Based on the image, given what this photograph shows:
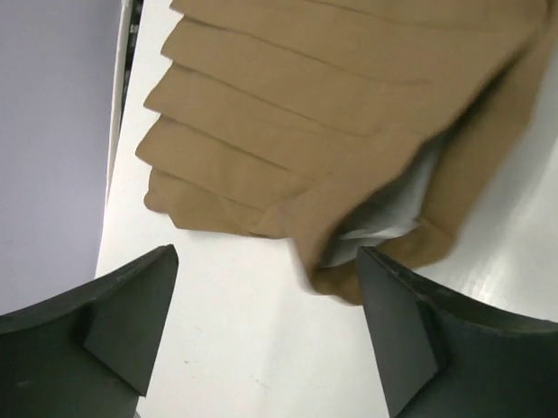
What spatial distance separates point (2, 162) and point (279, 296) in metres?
0.443

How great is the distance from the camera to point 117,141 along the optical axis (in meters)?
0.604

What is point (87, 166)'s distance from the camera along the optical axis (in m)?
0.583

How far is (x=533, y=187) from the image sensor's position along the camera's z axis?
0.211 meters

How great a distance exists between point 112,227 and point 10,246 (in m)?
0.144

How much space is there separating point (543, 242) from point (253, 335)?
26.7 cm

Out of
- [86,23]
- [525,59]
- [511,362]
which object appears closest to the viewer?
[511,362]

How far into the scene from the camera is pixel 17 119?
491 millimetres

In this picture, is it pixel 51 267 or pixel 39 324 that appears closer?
pixel 39 324

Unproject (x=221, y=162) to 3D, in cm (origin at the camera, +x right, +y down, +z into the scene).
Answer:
(-6.0, -4.8, 36.7)

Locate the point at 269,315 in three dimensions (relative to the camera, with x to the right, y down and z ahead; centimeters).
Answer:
(-0.9, 10.7, 35.1)

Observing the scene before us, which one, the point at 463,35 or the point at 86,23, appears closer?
the point at 463,35

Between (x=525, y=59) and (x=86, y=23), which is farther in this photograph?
(x=86, y=23)

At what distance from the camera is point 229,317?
0.392m

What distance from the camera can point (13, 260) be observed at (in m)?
0.538

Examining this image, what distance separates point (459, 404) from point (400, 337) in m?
0.029

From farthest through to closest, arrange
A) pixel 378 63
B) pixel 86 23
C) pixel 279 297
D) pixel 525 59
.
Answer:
pixel 86 23 → pixel 279 297 → pixel 378 63 → pixel 525 59

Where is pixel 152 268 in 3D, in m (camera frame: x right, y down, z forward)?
(-0.045, 0.021, 0.124)

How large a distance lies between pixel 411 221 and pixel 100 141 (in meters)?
0.530

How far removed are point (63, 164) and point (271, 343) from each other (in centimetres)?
44.2

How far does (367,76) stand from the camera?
28.4cm

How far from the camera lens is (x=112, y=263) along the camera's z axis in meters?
0.595

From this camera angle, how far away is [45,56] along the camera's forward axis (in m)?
0.495
